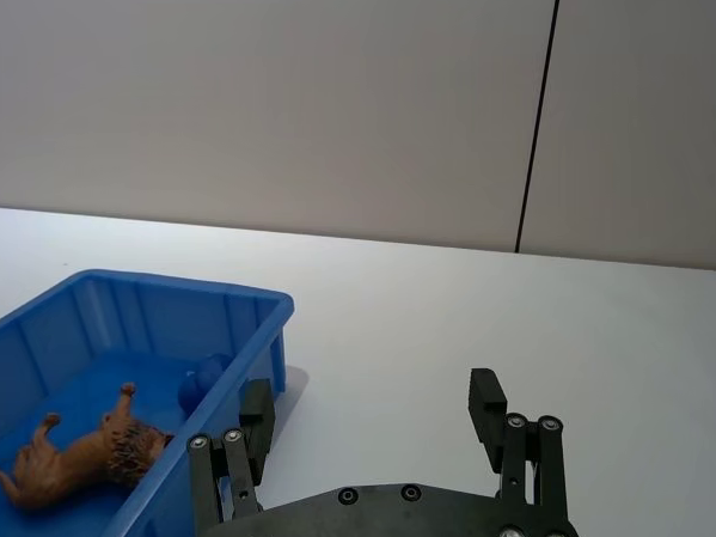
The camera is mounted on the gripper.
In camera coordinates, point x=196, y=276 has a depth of 514 mm.
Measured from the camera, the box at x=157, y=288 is 350 mm away.
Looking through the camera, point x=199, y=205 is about 630 mm away.
